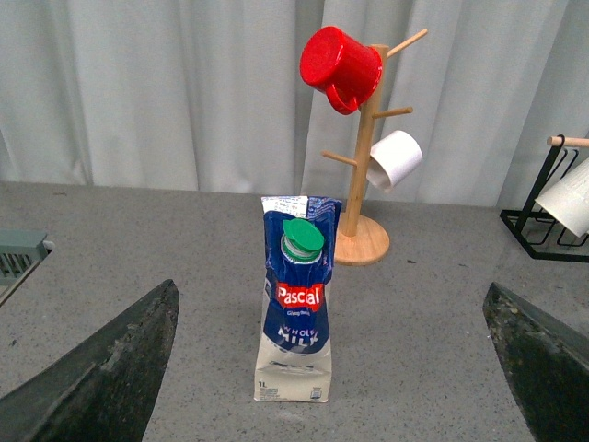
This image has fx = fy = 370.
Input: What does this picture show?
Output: A carton stands on a grey speckled surface in front of a wooden stand with a red mug and a white mug hanging on it, with a black rack at the right and dark gripper fingers at the lower sides.
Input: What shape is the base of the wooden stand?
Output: The base of the wooden stand is round and flat, like a disc.
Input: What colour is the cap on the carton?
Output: The cap on the carton is green.
Input: Based on this photo, what's the distance between the spot at <24, 57> and the milk at <296, 305>? Roughly is fine.
Output: 63 cm
Input: Which one is deeper in the image, the spot at <121, 371> or the spot at <282, 286>?
Output: The spot at <282, 286>
